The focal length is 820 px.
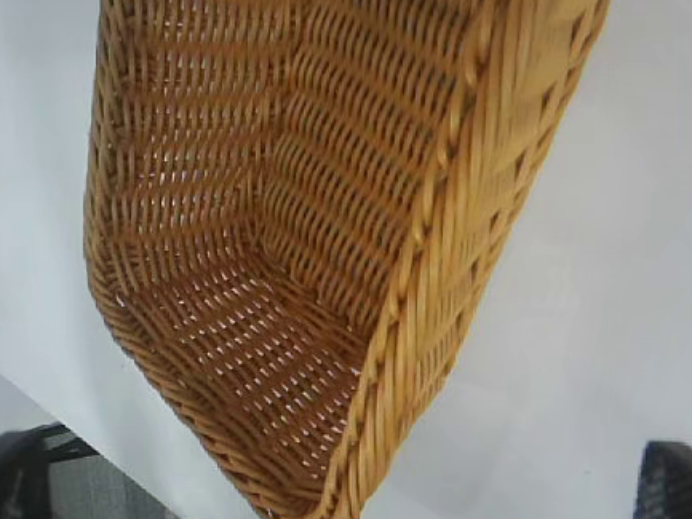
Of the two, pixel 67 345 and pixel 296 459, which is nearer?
pixel 296 459

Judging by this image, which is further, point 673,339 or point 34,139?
point 34,139

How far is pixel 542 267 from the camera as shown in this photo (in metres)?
0.30

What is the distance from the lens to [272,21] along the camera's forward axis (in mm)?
350

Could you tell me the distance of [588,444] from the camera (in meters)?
0.30

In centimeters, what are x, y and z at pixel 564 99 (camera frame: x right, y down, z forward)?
(7.2, -5.2, 27.2)

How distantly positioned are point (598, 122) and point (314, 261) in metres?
0.15

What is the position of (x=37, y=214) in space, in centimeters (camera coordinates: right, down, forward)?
(-22.5, -3.3, 60.1)

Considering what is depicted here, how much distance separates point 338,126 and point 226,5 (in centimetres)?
6.7

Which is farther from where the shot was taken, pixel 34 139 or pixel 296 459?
pixel 34 139

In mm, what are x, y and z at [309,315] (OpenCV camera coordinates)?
(-17, 26, 373)

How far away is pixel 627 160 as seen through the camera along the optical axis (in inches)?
10.56

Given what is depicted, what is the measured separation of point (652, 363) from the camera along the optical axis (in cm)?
27.3

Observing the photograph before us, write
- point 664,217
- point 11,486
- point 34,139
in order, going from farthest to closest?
point 34,139 → point 664,217 → point 11,486

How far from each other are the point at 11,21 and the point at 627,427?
0.49 m

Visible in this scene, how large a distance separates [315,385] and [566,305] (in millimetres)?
107

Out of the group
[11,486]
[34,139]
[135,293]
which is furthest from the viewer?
[34,139]

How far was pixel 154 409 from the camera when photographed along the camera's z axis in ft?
1.74

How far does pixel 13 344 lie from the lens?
67.7cm

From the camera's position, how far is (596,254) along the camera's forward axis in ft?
0.92

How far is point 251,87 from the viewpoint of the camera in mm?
363

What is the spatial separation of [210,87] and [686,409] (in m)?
0.23

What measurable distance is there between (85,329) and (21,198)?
116mm
